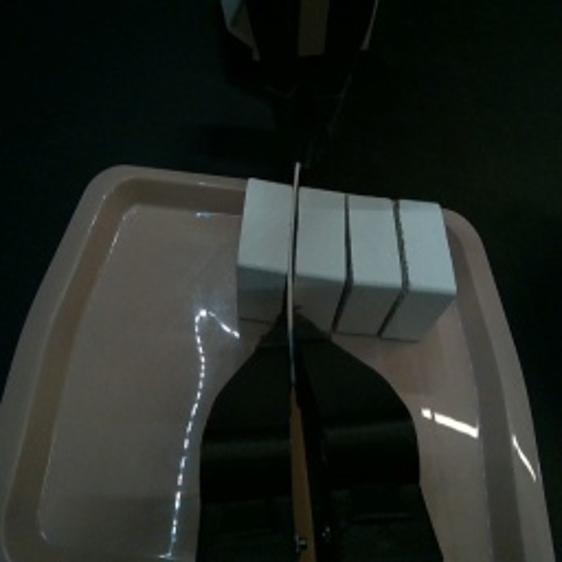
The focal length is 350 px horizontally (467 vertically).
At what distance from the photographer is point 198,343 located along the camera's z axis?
17.1 centimetres

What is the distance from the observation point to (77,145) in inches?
8.42

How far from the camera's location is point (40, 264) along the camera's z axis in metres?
0.181

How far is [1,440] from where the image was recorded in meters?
0.136

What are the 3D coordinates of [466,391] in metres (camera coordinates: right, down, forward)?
(0.093, 0.041, 0.173)

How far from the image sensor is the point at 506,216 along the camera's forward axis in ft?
0.738

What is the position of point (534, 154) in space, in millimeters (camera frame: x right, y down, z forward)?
(186, -71, 251)

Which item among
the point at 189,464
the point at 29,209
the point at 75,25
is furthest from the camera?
the point at 75,25

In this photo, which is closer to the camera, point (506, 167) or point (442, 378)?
point (442, 378)

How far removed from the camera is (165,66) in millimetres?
250

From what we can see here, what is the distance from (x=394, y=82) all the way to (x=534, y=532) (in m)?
0.234

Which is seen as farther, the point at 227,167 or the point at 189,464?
the point at 227,167

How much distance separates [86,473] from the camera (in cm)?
14.4

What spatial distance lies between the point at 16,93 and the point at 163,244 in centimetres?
14.0

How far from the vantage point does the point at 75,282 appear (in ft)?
0.552

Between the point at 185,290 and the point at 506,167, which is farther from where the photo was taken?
the point at 506,167

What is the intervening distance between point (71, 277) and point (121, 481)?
0.077 meters

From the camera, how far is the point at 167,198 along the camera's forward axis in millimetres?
200

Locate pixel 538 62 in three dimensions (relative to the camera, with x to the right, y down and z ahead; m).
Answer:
(0.224, -0.145, 0.298)

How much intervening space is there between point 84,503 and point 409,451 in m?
0.133

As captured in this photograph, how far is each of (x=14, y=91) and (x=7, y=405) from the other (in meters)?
0.171

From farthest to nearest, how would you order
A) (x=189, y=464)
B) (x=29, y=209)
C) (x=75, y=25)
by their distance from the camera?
(x=75, y=25), (x=29, y=209), (x=189, y=464)

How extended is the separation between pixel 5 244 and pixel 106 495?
0.119 m
